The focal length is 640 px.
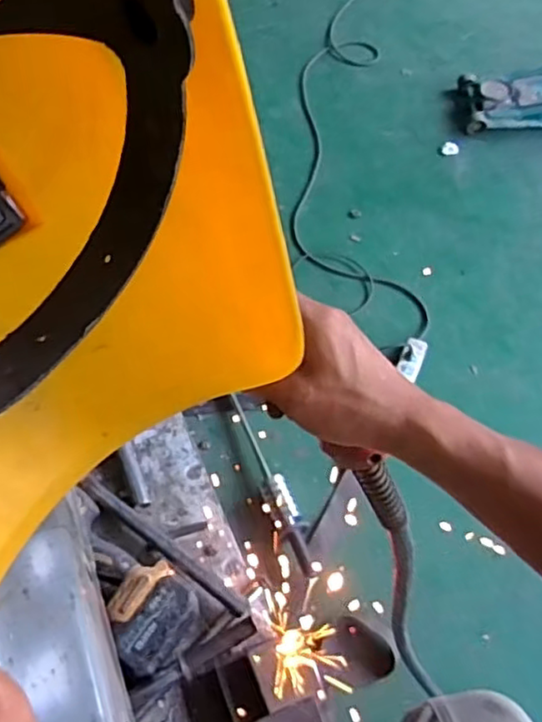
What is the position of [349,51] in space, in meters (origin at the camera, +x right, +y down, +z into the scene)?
(0.305, -1.220, 2.509)

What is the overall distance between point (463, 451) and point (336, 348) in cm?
9.0

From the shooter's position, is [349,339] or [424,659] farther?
[424,659]

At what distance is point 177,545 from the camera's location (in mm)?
856

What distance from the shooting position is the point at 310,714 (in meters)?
0.565

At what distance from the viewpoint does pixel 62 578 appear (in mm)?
426

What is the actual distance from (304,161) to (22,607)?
188.7 centimetres

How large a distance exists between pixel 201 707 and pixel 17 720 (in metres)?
0.591

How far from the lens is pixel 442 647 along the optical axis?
4.567 feet

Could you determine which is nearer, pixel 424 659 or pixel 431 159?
pixel 424 659

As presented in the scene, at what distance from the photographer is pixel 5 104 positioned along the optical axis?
260 mm

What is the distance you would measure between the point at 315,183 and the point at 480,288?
0.610 m

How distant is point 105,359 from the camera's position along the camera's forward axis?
1.179ft

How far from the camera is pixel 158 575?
791 millimetres

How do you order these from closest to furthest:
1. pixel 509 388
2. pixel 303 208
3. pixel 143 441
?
1. pixel 143 441
2. pixel 509 388
3. pixel 303 208

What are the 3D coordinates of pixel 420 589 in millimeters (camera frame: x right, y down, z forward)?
(309, 477, 1408)

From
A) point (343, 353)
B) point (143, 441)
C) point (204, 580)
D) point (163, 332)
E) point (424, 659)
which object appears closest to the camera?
point (163, 332)

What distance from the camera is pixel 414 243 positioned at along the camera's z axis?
6.278ft

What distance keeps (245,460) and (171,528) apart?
59.1 centimetres

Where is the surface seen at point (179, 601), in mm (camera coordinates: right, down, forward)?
(-111, 287, 777)

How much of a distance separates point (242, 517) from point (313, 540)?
6.69 inches

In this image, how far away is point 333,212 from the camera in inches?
77.88

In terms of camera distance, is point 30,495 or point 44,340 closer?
point 44,340
